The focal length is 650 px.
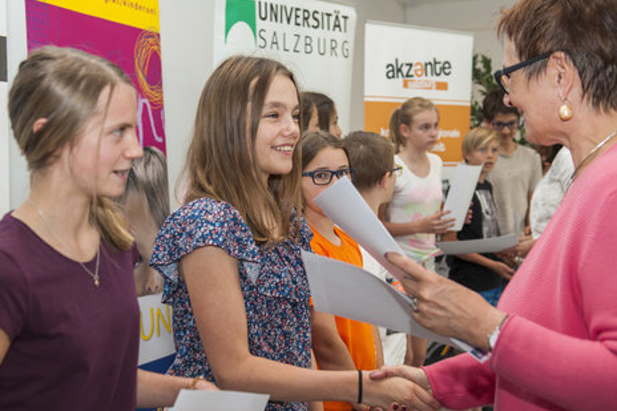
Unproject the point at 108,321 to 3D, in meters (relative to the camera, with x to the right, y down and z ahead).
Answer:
(-0.36, 0.21, 1.15)

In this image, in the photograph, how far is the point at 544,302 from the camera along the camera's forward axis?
3.65ft

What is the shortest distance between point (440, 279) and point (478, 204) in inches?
133

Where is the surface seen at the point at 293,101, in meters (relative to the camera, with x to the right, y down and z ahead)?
(-0.04, -0.26, 1.64)

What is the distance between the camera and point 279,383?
1409 millimetres

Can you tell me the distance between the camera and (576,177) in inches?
47.7

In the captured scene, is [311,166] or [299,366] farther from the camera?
[311,166]

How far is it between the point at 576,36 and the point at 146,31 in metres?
2.16

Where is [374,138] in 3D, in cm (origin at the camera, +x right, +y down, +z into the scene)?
(29, -29, 284)

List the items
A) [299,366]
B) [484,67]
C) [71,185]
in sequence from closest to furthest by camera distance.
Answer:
1. [71,185]
2. [299,366]
3. [484,67]

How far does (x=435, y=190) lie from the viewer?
417cm

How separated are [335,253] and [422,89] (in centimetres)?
316

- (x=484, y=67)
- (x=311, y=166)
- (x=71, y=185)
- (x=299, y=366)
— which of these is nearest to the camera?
(x=71, y=185)

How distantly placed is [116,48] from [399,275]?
1904 millimetres

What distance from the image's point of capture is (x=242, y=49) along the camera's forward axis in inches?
136

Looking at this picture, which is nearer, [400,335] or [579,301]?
[579,301]

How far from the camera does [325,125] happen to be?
3.30 m

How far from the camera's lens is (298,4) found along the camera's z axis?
374cm

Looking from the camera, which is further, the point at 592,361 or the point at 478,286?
the point at 478,286

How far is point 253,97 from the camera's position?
5.18ft

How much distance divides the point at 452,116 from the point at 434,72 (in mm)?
406

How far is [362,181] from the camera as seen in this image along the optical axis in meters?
2.75

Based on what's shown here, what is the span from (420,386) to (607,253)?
0.79 meters
